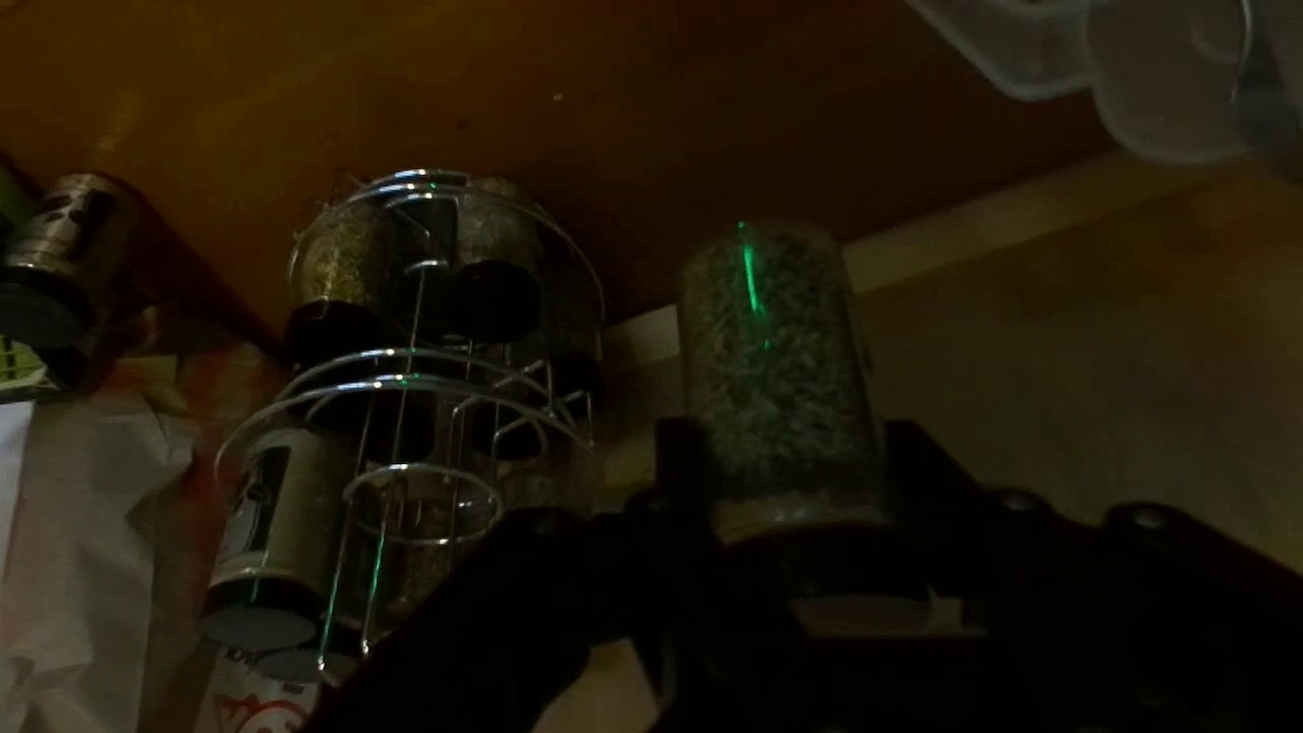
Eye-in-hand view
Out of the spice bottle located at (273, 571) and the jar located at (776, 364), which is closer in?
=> The jar
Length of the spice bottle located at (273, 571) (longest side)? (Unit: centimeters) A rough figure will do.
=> Roughly 10cm
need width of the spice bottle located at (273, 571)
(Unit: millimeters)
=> Roughly 45mm
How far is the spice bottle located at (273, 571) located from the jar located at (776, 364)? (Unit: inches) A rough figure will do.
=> Roughly 10in
